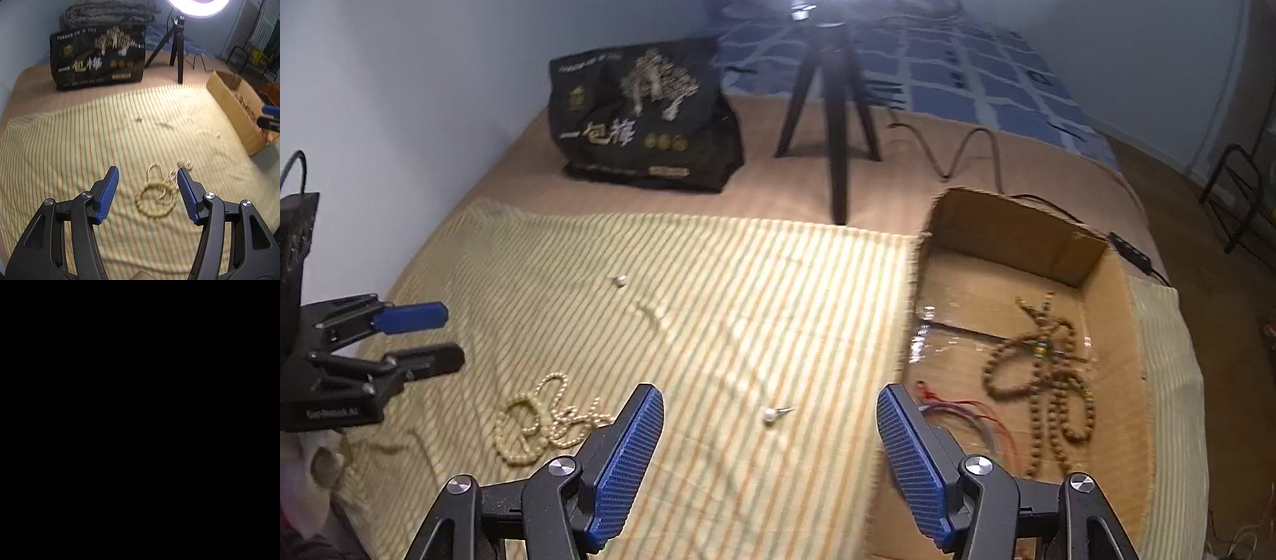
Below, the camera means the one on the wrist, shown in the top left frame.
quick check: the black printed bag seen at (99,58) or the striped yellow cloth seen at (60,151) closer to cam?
the striped yellow cloth

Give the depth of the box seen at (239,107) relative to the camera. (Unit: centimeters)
23.9 centimeters

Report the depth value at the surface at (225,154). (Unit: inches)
9.2 inches

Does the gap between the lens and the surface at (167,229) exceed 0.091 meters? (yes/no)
yes

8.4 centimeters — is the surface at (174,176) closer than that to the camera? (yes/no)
no

